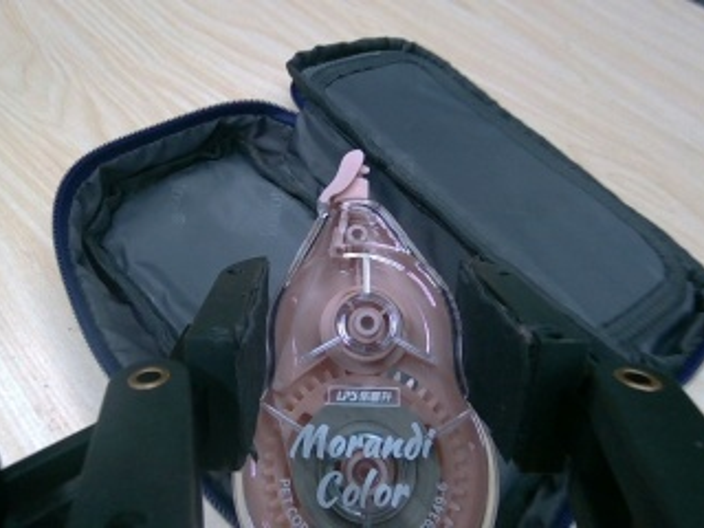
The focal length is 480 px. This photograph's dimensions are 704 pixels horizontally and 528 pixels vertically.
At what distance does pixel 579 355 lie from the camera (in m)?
0.071

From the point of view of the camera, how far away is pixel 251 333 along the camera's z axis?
3.08 inches

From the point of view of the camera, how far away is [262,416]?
3.43 inches

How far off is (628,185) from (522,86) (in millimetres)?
85

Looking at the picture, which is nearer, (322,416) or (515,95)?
(322,416)

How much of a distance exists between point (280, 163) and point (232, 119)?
3.3 cm

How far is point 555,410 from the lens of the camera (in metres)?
0.074

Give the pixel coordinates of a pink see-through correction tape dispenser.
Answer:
(364, 386)

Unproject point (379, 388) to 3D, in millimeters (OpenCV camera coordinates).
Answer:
(5, 22, 87)

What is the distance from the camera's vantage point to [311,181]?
0.244 meters

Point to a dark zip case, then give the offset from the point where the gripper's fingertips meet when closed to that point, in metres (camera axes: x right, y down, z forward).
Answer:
(216,221), offset (-0.067, -0.027, 0.117)

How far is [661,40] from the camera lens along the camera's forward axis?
32.2 cm

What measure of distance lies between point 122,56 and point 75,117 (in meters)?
0.054

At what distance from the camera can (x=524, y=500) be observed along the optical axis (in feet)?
0.591

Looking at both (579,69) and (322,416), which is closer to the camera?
(322,416)

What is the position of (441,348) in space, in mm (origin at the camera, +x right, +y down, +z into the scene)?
(17, 16, 92)

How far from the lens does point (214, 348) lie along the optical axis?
0.069 meters

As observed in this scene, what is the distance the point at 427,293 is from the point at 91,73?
28.4cm

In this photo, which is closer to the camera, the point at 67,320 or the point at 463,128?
the point at 67,320
